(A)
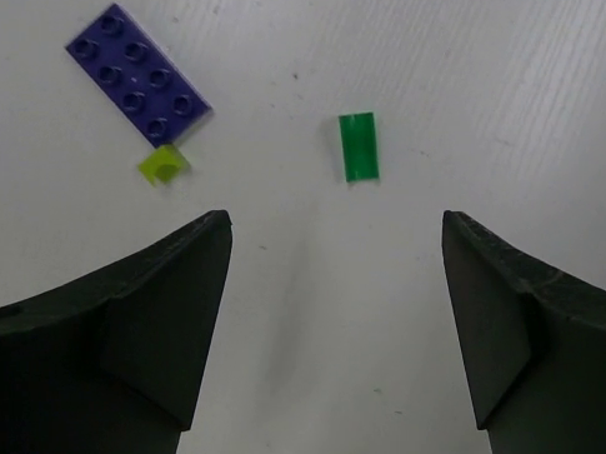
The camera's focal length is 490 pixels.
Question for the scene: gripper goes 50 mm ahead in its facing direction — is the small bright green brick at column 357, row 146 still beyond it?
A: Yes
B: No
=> A
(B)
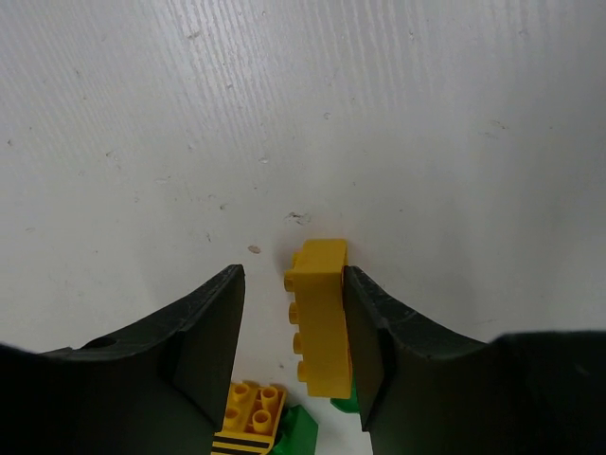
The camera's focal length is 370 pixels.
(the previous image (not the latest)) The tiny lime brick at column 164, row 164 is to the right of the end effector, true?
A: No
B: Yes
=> A
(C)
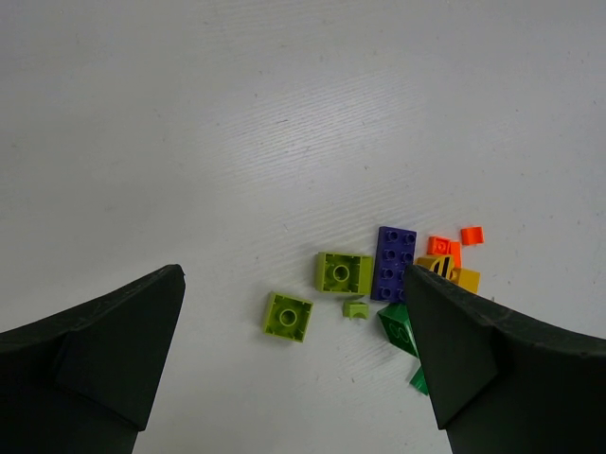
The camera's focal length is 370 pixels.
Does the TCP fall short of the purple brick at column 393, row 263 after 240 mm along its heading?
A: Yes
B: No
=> B
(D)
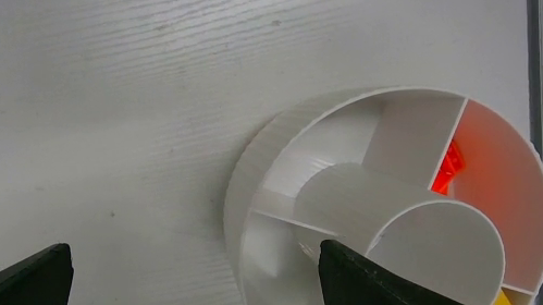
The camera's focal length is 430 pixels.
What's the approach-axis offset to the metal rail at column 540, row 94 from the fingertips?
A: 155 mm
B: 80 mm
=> A
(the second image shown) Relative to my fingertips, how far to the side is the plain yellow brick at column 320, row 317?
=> Right: 12 mm.
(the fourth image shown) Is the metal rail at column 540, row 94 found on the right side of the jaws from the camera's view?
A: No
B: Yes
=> B
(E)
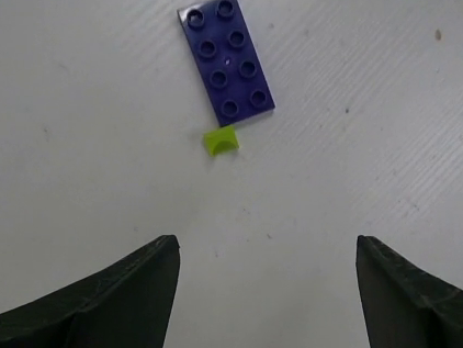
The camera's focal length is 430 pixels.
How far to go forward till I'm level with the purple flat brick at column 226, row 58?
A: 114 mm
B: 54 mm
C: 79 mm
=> A
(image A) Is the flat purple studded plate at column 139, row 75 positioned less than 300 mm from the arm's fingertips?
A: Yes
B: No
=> A
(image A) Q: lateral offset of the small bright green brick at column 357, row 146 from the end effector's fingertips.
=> Right: 9 mm.
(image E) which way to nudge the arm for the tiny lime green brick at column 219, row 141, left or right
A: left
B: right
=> A
